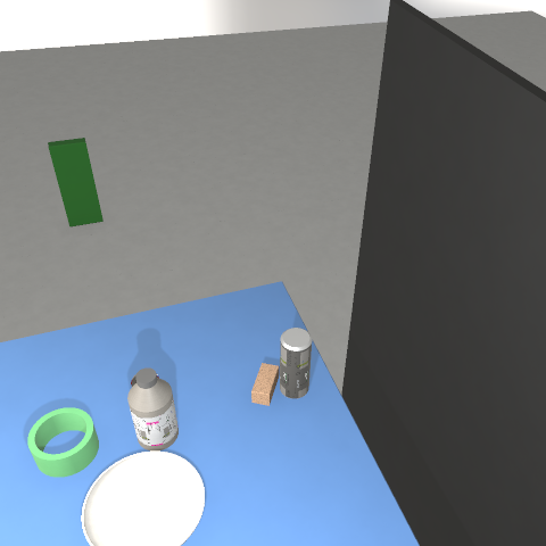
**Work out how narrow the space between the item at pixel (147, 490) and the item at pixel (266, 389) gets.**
approximately 15.9 cm

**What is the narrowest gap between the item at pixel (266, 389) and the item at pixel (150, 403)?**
approximately 13.1 cm

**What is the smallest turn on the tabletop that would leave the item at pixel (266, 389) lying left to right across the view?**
approximately 75°

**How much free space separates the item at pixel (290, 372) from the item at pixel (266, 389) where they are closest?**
approximately 0.7 cm

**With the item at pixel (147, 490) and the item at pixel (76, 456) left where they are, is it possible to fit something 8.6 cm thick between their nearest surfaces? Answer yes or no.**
no

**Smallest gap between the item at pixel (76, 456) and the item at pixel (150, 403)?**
approximately 6.0 cm

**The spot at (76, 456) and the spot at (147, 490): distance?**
approximately 12.0 cm

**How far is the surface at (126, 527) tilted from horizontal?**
approximately 0°

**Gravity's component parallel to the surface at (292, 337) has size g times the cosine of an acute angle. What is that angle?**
approximately 90°

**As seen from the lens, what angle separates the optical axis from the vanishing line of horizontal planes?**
approximately 40°

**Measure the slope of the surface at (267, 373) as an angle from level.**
approximately 0°

